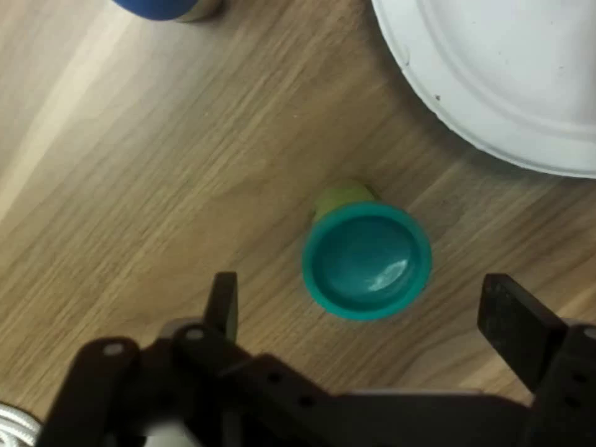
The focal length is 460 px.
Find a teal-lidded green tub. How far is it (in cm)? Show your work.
Position in the image: (367, 261)
Edges: (311, 225), (418, 295)
Size in the image = √((418 - 311)² + (295 - 225)²) = 128 px
Real size ≈ 5.2 cm
Depth = focal length × real size / size in the image = 460 × 5.2 / 128 = 18.7 cm
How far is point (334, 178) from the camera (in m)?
0.22
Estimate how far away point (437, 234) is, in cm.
23.2
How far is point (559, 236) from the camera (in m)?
0.23
